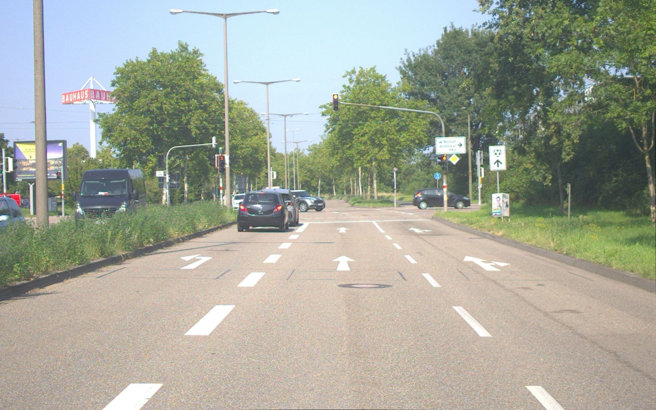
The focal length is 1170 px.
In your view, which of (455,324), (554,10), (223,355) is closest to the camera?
(223,355)

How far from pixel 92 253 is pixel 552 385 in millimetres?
12789

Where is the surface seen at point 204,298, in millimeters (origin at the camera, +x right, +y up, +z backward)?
(-1671, -1335, -16081)

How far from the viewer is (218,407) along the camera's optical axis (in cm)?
820

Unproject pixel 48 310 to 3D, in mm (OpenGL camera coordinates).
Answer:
(-3396, -1337, -14340)

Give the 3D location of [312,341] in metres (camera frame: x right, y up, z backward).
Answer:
(-0.13, -1.39, -11.63)

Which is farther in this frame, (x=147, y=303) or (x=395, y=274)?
(x=395, y=274)

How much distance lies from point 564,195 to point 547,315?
40.9 meters

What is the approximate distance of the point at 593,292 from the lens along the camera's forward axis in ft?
56.6

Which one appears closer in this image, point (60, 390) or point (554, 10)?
point (60, 390)

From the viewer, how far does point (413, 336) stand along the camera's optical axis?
12101mm

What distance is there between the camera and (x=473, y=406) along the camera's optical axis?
327 inches

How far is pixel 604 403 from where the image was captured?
843 cm

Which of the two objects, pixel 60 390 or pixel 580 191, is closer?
pixel 60 390

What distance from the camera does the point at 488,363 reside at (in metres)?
10.4

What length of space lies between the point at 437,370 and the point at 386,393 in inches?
41.8

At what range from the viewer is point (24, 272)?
52.9 feet

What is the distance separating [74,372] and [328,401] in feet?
7.76

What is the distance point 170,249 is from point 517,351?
1817 centimetres

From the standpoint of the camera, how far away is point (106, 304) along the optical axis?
15.2 metres

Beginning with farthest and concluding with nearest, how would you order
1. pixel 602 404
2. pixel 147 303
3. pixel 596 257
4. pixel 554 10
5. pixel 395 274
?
pixel 554 10 → pixel 596 257 → pixel 395 274 → pixel 147 303 → pixel 602 404

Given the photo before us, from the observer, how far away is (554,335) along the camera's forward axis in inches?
487

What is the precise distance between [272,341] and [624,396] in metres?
3.98
